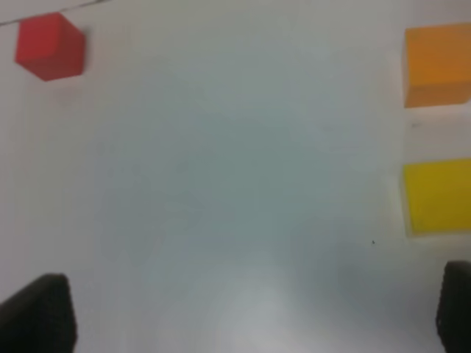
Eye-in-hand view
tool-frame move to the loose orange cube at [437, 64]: Right by 0.12 metres, up by 0.03 metres and forward by 0.19 metres
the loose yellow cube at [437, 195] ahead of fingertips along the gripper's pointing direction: 0.14 metres
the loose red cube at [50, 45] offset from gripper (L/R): Left by 0.15 metres
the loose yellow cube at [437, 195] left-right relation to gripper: Right
